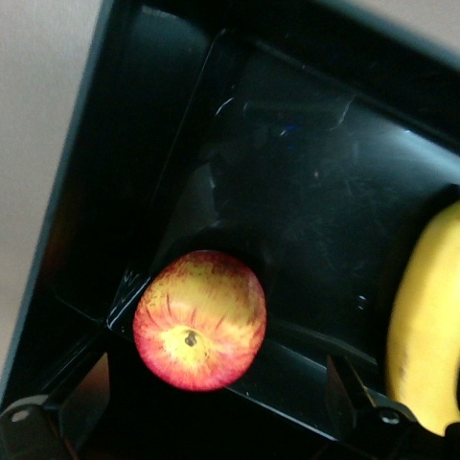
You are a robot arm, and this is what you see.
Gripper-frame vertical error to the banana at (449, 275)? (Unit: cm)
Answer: up 4 cm
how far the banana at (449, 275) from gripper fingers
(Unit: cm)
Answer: approximately 13 cm
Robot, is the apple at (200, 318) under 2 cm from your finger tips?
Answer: no
